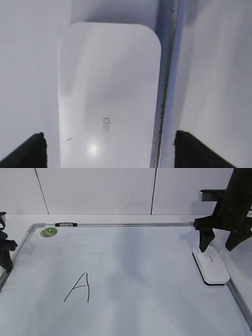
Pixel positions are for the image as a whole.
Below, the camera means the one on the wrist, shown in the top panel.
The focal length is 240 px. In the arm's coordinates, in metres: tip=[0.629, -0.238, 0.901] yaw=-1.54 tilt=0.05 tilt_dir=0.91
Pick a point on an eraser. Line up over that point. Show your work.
Eraser: at (108, 86)
Spot straight below the gripper: (110, 113)
Offset right in the picture ~ -0.001 m
Offset up in the picture ~ 0.018 m
Picture right, in the arm's axes = (cos(yaw), sin(yaw)) = (cos(-1.54), sin(-1.54)) = (0.031, -1.000)
Picture up, in the arm's axes = (-sin(yaw), cos(yaw)) = (1.000, 0.031)
Move = offset right * picture right + offset up * picture up = -0.001 * (0.031, -1.000) + 0.018 * (1.000, 0.031) = (0.018, 0.002) m
Goal = tip + move = (0.629, -0.238) + (0.018, 0.002) = (0.647, -0.236) m
Length of the move = sqrt(0.018**2 + 0.002**2) = 0.018 m
Lined up before moving (within 0.02 m)? 0.018 < 0.02, so yes
